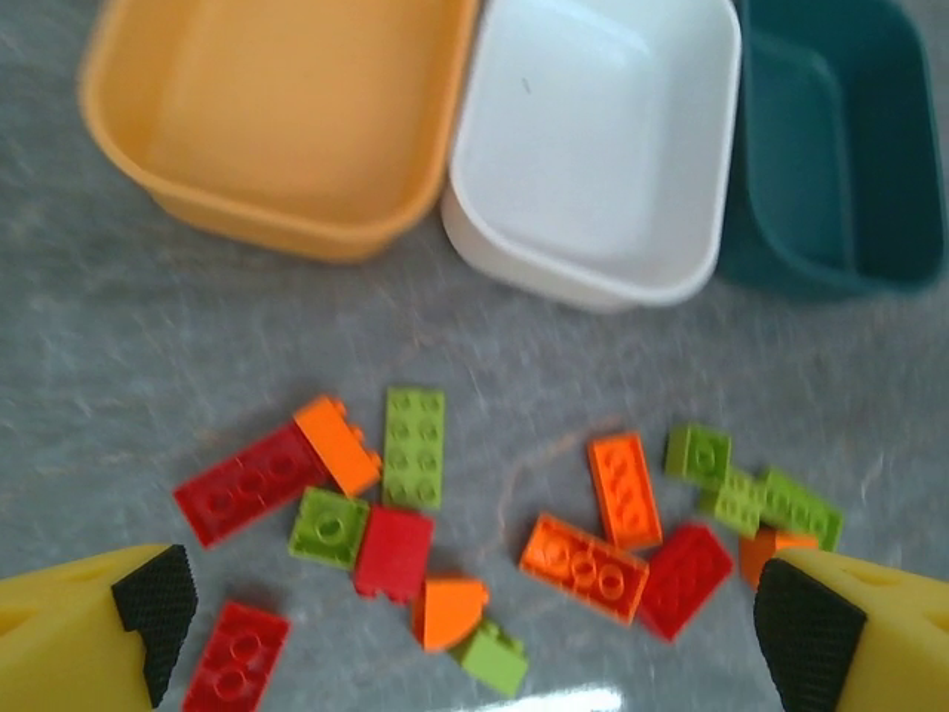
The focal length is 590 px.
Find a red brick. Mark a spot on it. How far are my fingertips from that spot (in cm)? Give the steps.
Where the fingertips would meet: at (474, 573), depth ≈ 9.4 cm
Red brick: at (237, 660), depth ≈ 26.3 cm
Forward = object depth − fingertip depth = 26.3 − 9.4 = 16.9 cm
Right of the fingertips ≈ -10.5 cm
Down from the fingertips ≈ 10.3 cm
Total distance = √(forward² + right² + down²) = √(16.9² + (-10.5)² + 10.3²) = 22.4 cm
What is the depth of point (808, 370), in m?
0.42
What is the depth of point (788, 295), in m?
0.40
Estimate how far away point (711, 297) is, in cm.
40.7
